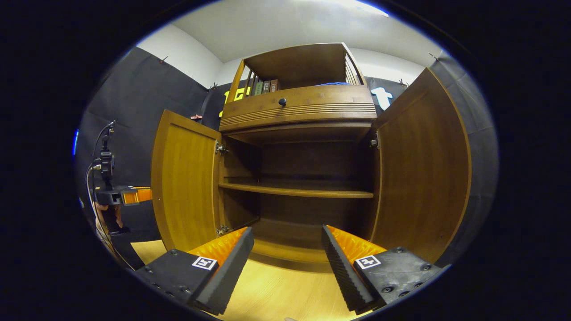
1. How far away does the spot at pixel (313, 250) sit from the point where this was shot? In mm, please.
It's about 481 millimetres away.
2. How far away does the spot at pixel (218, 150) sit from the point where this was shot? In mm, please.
It's about 486 millimetres away.
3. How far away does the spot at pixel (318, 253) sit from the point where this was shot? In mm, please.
It's about 455 millimetres away.
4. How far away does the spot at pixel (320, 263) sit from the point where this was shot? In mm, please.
It's about 387 millimetres away.
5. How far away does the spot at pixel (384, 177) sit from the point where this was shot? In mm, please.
It's about 285 millimetres away.
